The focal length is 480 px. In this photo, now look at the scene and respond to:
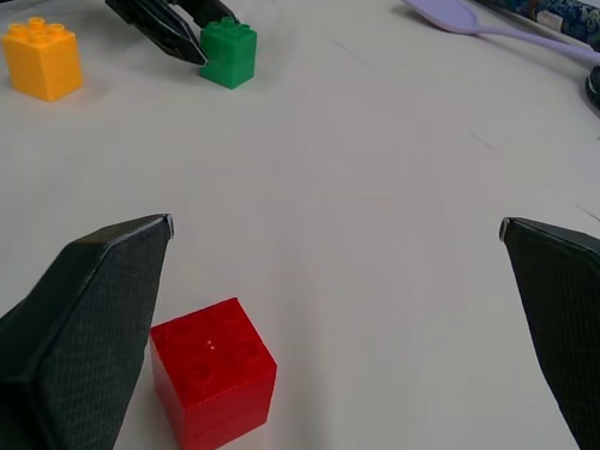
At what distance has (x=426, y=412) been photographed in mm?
175

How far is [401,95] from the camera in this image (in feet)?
1.256

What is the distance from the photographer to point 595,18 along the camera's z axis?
1.641 ft

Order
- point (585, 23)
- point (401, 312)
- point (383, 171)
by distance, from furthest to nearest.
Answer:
point (585, 23), point (383, 171), point (401, 312)

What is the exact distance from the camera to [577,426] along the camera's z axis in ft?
0.247

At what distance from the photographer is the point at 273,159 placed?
0.942 ft

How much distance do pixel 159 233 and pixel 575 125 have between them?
394 millimetres

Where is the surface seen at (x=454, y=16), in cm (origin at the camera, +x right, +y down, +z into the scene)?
(17.9, -24.2, 53.2)

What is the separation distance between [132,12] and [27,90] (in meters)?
0.086

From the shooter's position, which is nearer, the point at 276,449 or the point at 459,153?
the point at 276,449

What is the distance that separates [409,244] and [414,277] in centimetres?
2.3

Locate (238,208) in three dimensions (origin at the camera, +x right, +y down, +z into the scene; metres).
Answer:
(-0.032, -0.009, 0.248)

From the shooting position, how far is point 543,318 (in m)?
0.085

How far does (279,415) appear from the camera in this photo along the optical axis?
0.555 ft

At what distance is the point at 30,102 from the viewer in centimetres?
29.2

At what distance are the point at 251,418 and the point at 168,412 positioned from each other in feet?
0.086

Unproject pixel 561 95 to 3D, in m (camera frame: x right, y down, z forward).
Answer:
(0.243, -0.121, 0.428)

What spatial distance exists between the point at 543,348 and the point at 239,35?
11.77 inches

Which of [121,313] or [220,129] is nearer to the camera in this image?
[121,313]

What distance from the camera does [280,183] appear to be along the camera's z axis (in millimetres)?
270

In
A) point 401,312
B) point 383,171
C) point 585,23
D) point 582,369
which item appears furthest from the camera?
point 585,23

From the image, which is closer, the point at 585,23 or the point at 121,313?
the point at 121,313

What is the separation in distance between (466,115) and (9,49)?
320mm
